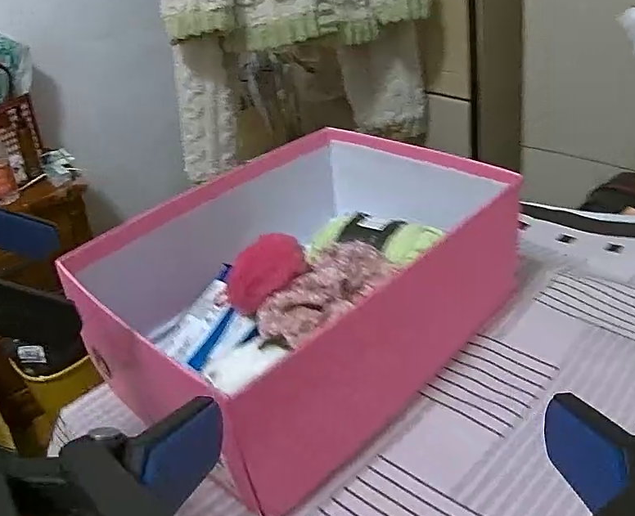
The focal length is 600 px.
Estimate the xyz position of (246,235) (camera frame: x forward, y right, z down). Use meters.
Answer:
(0.529, -0.062, -0.020)

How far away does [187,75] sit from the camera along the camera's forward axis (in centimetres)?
113.0

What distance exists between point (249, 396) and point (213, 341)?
153 millimetres

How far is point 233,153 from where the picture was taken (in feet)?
4.02

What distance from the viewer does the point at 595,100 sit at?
3.302ft

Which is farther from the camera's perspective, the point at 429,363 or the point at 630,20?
the point at 630,20

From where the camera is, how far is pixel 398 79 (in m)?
1.36

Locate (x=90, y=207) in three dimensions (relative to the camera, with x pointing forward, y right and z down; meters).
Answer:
(1.674, -0.657, -0.146)

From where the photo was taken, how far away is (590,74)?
993 mm

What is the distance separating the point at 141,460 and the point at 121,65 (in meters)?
1.67

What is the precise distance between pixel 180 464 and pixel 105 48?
1644 millimetres

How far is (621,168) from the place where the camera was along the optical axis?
1029mm

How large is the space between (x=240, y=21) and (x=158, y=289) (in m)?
0.76

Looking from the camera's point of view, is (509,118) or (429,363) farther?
(509,118)

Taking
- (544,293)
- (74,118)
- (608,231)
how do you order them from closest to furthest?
(544,293), (608,231), (74,118)

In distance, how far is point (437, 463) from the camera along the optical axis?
358mm

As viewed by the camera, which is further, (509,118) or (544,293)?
(509,118)

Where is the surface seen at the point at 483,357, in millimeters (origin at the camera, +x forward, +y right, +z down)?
(434, 121, 74)

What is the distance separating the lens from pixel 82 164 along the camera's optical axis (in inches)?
63.51

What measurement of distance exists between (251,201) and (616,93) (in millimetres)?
778

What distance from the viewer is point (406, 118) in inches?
55.51

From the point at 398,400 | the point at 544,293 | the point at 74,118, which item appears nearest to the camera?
the point at 398,400

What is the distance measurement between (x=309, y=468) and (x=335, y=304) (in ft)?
0.34
